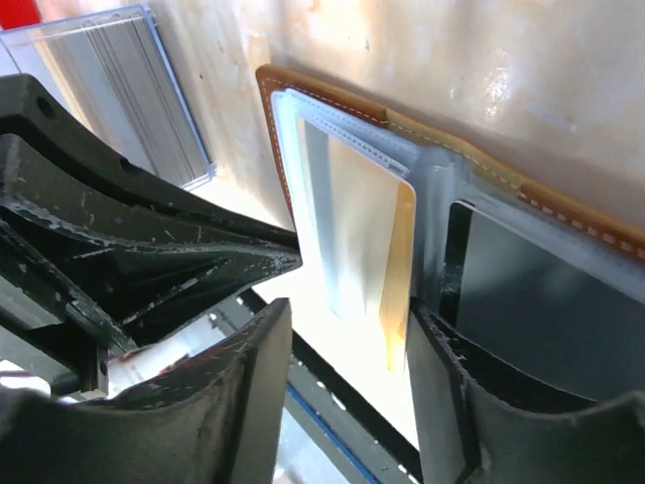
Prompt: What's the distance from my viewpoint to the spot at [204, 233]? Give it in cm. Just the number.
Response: 16.8

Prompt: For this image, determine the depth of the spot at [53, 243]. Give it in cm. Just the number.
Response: 13.4

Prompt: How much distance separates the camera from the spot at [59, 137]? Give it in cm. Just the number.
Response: 13.7

